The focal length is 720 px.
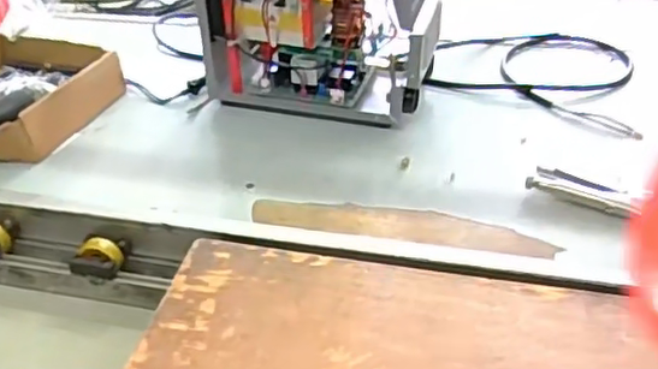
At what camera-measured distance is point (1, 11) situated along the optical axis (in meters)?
1.174

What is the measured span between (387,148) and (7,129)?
0.473 meters

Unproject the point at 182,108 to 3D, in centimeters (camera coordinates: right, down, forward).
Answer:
(-20.8, -10.7, 100.5)

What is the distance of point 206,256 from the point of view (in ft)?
2.433

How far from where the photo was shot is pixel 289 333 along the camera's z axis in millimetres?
661

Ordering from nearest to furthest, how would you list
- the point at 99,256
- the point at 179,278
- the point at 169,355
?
1. the point at 169,355
2. the point at 179,278
3. the point at 99,256

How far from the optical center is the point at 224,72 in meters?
0.980

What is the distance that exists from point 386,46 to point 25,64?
0.561 m

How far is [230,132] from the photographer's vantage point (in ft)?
3.230

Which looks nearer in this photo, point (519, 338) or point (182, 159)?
point (519, 338)

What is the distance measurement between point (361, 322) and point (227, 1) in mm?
460

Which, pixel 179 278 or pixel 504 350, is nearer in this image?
pixel 504 350

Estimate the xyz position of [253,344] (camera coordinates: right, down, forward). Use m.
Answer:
(-0.069, 0.145, 0.651)

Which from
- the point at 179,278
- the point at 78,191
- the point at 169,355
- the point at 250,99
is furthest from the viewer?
the point at 250,99

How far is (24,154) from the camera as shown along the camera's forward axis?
0.889 metres

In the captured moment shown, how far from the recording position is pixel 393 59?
3.044ft

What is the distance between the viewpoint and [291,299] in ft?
2.283

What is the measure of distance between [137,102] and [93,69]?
0.082 m

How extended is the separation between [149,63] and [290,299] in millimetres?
614

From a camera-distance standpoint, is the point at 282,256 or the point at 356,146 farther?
the point at 356,146

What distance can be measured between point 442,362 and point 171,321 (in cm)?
25.0

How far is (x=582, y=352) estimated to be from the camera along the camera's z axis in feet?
2.111

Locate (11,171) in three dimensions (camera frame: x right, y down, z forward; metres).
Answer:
(-0.403, -0.017, 0.890)
